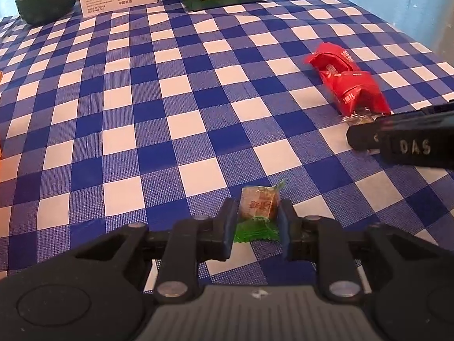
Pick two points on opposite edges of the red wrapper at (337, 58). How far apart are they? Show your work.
Real size ≈ 4.4 cm
Edges: (311, 54), (355, 62)
Size in pixels = √((355 - 311)² + (62 - 54)²) = 45 px
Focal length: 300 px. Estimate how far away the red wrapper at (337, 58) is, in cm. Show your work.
Depth = focal length × real size / size in pixels = 300 × 4.4 / 45 = 29.3 cm
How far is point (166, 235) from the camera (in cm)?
9.2
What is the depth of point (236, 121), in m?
0.236
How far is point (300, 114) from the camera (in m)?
0.246
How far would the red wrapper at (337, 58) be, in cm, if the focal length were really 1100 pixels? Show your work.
Depth = focal length × real size / size in pixels = 1100 × 4.4 / 45 = 107.6 cm
